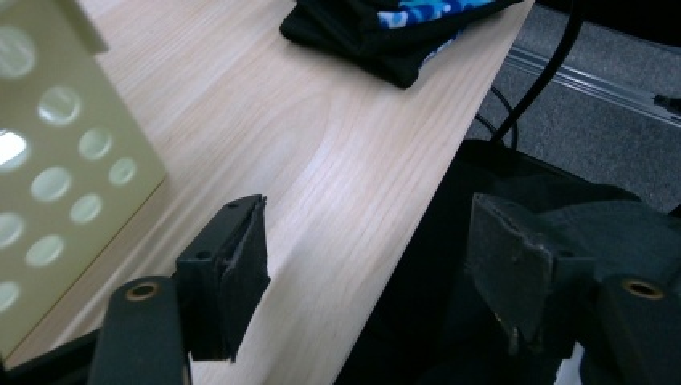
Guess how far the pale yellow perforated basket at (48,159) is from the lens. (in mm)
about 87 mm

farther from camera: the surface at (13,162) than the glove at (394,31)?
no

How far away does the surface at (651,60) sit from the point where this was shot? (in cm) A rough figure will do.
about 113 cm

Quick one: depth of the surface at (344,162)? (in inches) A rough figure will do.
about 6 in

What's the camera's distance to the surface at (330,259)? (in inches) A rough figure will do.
about 5 in

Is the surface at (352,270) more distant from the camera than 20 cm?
no

